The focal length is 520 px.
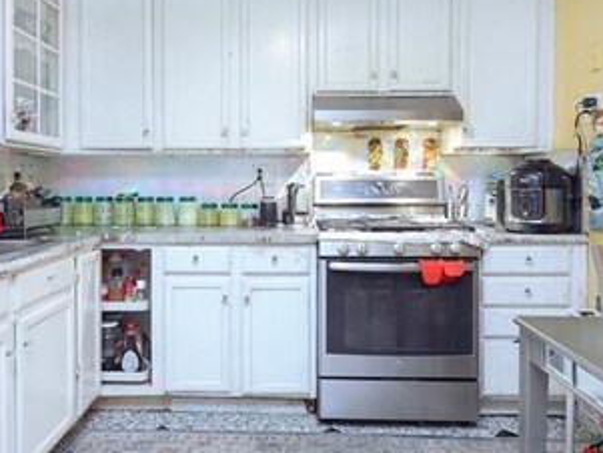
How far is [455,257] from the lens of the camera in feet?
8.95

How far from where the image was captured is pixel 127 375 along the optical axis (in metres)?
2.80

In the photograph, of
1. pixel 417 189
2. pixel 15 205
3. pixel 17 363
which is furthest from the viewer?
pixel 417 189

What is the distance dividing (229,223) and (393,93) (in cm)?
128

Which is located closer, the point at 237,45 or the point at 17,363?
the point at 17,363

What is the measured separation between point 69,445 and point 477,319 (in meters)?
2.10

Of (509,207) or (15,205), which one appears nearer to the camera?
(15,205)

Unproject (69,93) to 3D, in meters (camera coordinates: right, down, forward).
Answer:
(-1.43, -0.82, 3.03)

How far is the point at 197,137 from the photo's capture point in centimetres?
310

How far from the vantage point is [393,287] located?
273 centimetres

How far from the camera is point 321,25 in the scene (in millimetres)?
3066

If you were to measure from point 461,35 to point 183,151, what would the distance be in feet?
6.00

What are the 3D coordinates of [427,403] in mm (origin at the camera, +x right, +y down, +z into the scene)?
(632, 896, 2770)

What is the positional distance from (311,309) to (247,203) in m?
0.90

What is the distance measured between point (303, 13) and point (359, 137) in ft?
2.80

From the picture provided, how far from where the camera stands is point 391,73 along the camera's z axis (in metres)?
3.11

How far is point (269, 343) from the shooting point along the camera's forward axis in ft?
9.21

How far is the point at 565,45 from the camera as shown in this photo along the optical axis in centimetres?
301

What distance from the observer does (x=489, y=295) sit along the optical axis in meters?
2.83

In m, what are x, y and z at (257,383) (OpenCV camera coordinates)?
(-0.25, 0.83, 2.82)

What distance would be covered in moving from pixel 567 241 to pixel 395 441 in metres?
1.36

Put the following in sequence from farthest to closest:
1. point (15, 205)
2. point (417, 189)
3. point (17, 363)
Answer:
point (417, 189), point (15, 205), point (17, 363)
